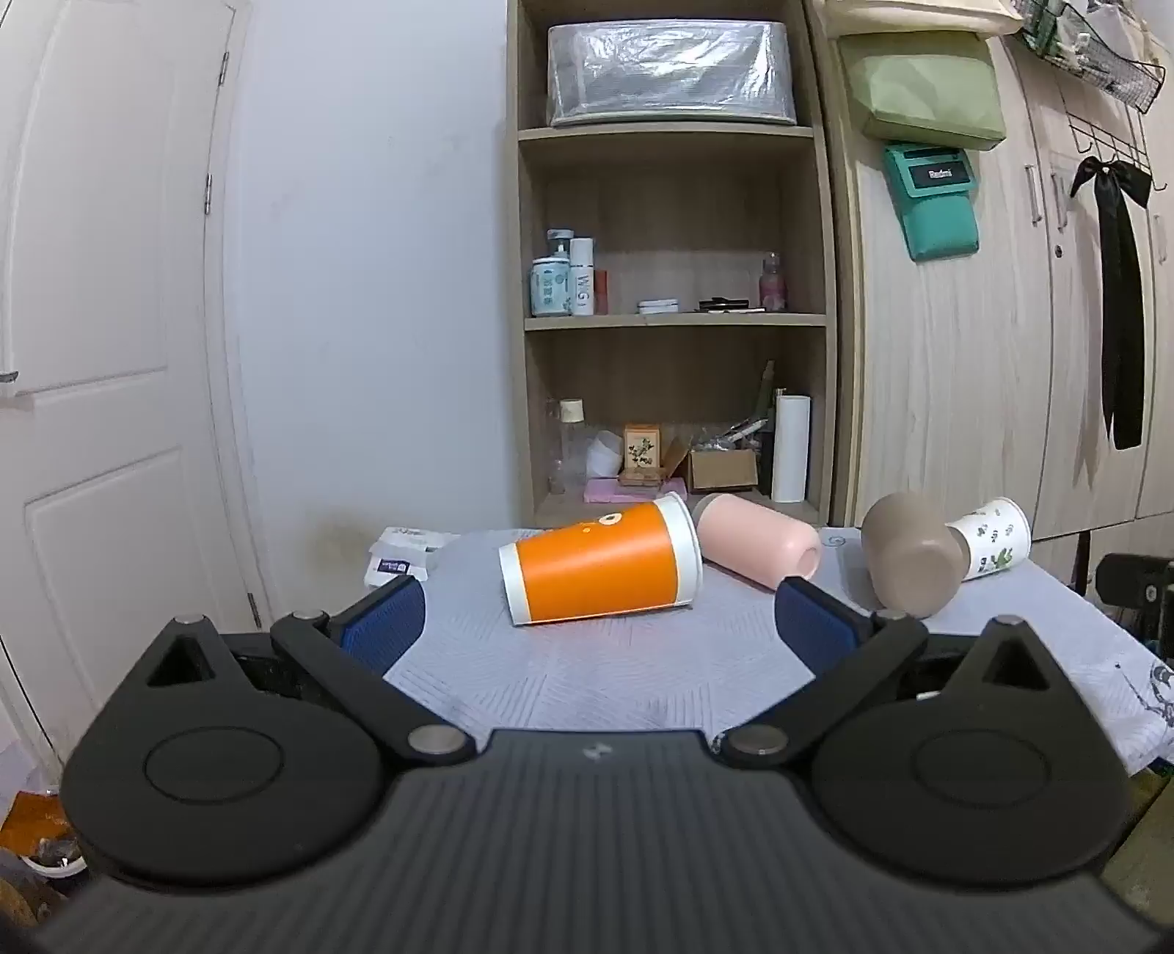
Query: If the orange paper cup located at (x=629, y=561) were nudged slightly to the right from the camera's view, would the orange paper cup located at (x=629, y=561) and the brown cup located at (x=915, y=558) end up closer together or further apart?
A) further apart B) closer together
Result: B
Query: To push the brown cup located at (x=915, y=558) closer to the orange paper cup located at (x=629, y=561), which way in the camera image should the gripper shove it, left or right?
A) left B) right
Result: A
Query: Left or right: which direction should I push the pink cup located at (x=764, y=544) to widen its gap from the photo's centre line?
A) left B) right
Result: B
